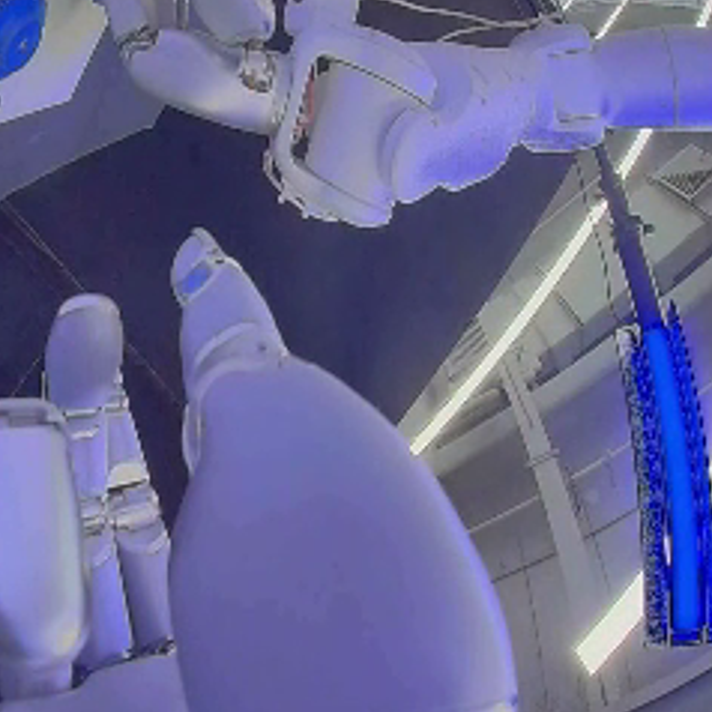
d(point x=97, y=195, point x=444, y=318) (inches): 45.9
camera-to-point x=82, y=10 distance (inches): 9.6
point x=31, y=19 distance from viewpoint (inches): 6.6
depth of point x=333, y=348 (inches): 52.8
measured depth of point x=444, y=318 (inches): 58.4
